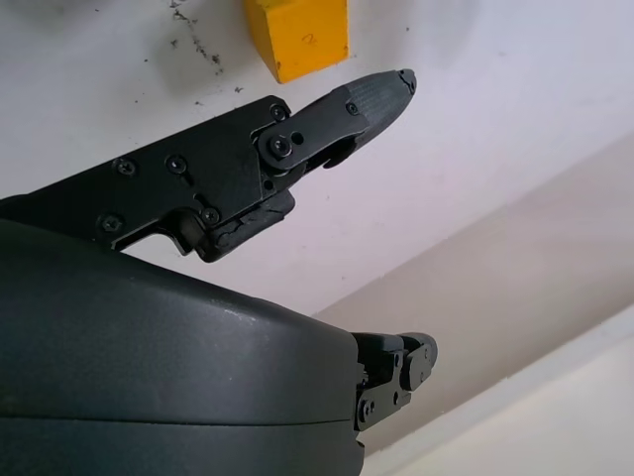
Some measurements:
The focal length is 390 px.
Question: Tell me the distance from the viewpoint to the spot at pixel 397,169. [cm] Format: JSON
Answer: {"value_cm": 45.9}

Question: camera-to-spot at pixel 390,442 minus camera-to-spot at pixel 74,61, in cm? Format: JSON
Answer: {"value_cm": 39.5}

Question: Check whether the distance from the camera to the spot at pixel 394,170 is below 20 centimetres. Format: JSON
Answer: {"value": false}

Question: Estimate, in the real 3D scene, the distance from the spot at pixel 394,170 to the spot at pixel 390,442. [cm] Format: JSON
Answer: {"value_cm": 43.4}

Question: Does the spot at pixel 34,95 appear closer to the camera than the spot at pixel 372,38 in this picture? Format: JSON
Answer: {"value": true}

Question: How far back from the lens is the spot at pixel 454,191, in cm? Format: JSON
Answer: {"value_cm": 56.8}

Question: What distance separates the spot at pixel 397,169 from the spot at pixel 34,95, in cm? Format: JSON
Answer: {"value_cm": 34.7}

